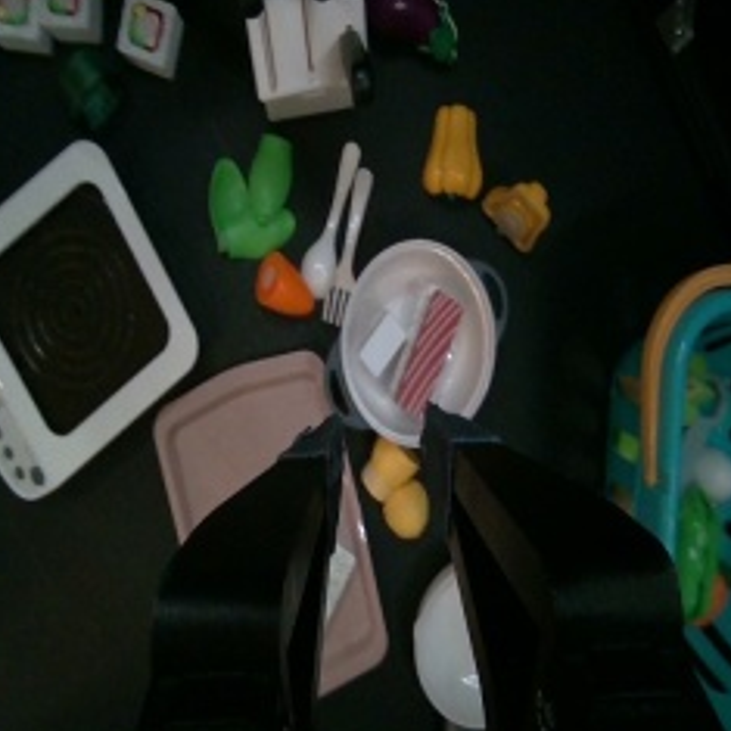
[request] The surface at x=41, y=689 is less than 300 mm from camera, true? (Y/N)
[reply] N.
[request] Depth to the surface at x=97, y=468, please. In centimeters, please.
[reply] ~40.9 cm.
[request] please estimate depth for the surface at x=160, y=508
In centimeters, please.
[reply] ~41.4 cm.
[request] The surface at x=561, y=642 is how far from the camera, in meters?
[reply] ~0.073 m.
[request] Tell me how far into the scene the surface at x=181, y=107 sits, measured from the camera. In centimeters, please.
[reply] ~41.0 cm.
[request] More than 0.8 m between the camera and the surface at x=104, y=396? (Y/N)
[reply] N.
